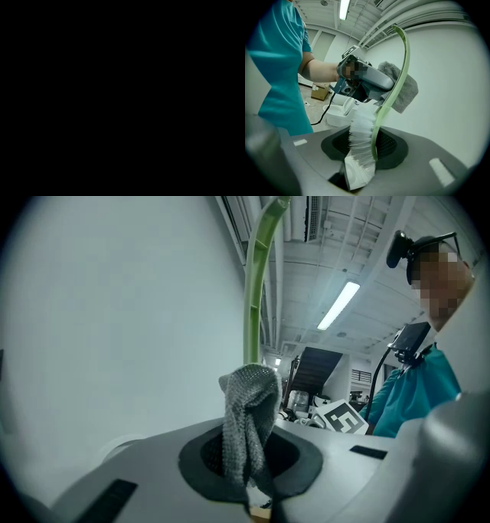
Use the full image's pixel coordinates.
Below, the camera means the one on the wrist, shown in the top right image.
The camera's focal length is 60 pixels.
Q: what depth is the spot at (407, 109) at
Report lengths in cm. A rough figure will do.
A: about 55 cm
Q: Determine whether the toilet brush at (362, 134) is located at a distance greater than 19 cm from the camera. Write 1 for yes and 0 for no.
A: 0
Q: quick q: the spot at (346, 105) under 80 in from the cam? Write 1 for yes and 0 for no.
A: 1
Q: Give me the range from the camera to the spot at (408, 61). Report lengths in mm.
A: about 78 mm
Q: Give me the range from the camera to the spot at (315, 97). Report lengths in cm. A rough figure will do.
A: about 161 cm
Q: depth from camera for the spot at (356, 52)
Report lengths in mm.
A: about 136 mm
